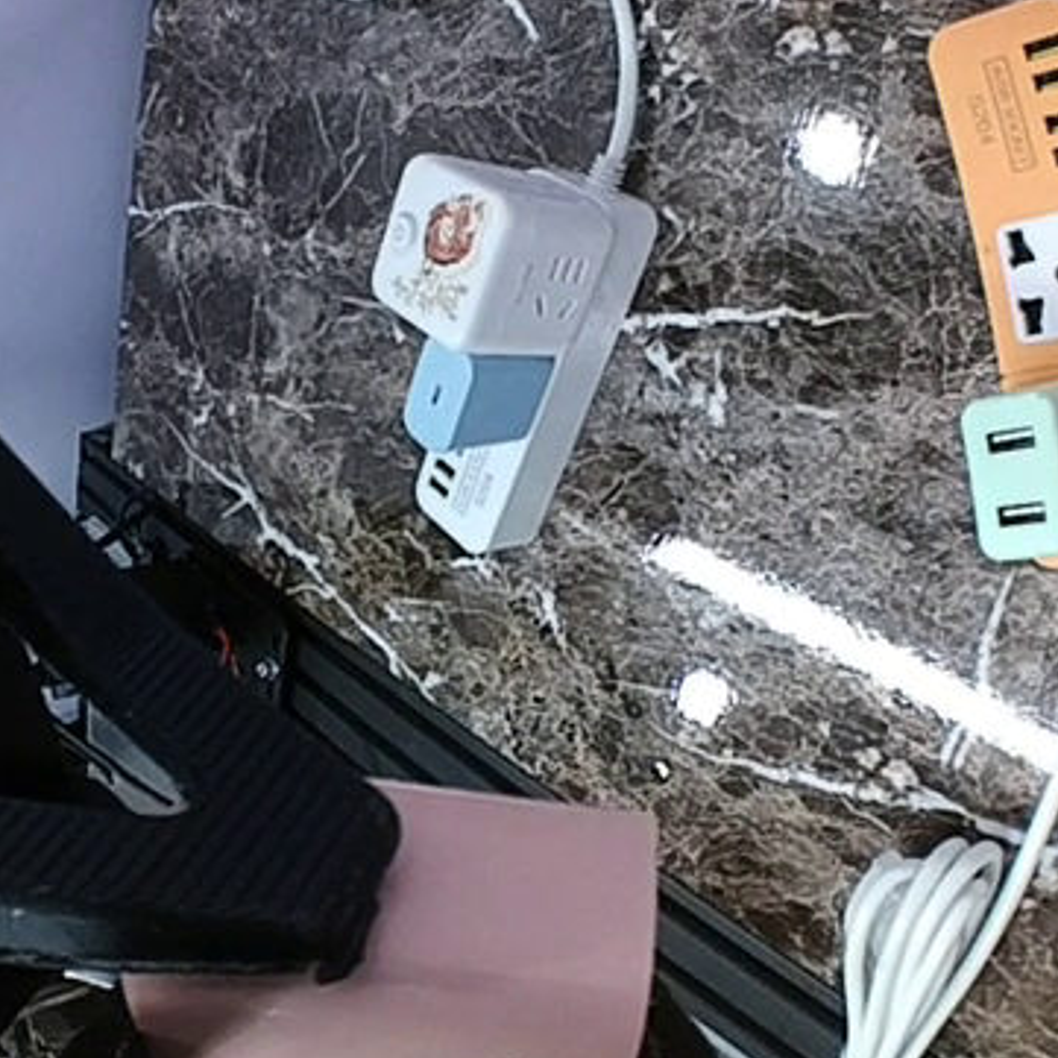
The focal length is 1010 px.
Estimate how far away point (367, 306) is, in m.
0.500
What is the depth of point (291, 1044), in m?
0.074
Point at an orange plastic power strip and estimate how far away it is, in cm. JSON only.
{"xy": [1030, 101], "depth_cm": 22.2}
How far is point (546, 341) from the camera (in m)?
0.348
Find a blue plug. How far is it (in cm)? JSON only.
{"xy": [467, 400], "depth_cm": 35.1}
